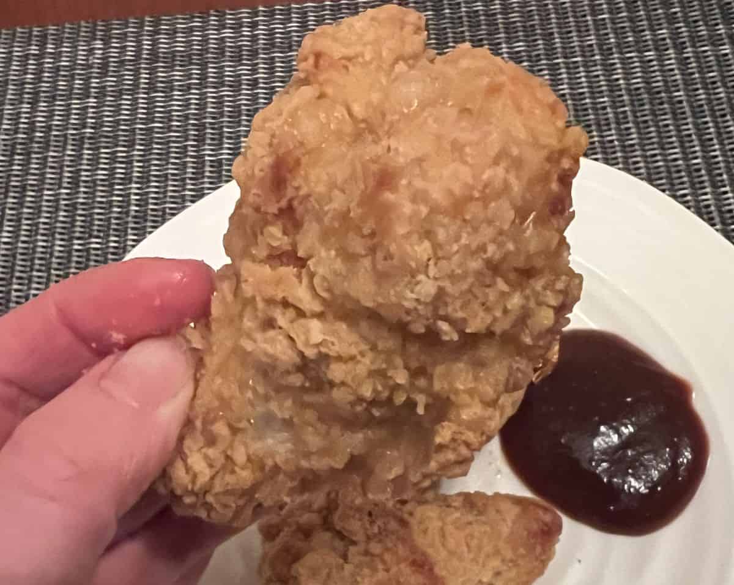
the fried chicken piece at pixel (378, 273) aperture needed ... 2.5 inches.
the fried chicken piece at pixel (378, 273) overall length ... 3.8 inches.
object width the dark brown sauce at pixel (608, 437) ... 1.9 inches.
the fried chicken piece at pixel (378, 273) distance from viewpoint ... 8.5 inches.
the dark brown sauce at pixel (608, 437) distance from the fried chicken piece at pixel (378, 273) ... 4.9 inches.
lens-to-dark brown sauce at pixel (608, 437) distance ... 12.5 inches.
